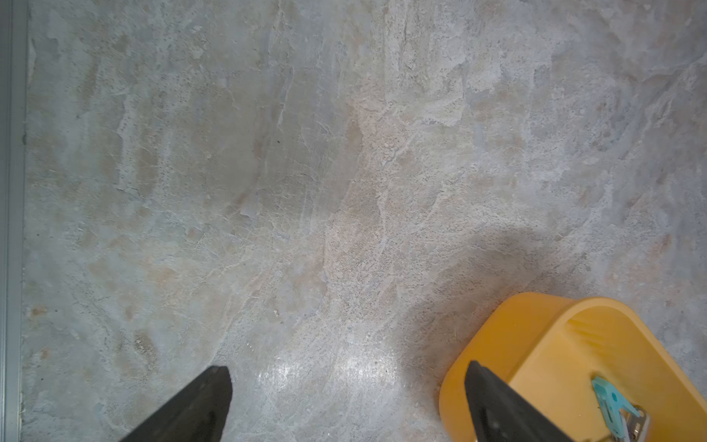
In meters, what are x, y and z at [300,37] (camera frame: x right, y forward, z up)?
(-0.040, 0.197, 0.129)

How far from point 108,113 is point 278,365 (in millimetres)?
205

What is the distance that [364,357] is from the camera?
8.19 inches

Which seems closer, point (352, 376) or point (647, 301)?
point (352, 376)

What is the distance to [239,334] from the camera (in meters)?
0.190

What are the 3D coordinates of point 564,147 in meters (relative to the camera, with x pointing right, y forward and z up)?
(0.196, 0.243, 0.064)

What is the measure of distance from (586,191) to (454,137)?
0.474 feet

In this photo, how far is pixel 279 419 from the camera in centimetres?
19.5

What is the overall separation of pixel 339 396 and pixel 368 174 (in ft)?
0.551

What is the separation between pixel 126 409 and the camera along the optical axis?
0.578 ft

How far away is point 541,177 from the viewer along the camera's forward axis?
9.41 inches

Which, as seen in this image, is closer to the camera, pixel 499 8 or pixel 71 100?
pixel 71 100

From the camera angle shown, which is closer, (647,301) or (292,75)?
(292,75)

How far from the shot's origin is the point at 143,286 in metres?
0.178

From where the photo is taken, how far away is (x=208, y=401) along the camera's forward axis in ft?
0.255

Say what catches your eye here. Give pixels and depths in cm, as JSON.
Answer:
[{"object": "box", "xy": [508, 339], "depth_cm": 18.4}]

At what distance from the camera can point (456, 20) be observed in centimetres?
22.1

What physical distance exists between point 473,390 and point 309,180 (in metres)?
0.159
